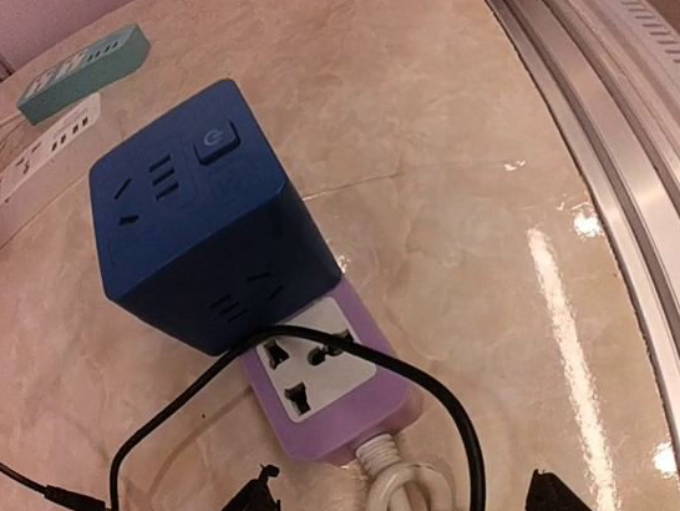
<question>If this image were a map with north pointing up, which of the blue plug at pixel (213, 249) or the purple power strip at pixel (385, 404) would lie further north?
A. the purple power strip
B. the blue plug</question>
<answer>B.</answer>
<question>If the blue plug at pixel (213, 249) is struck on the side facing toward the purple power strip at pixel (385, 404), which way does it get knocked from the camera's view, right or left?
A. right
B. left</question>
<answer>B.</answer>
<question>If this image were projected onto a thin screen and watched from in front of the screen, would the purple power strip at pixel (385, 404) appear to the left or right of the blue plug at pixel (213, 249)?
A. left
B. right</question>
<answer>B.</answer>
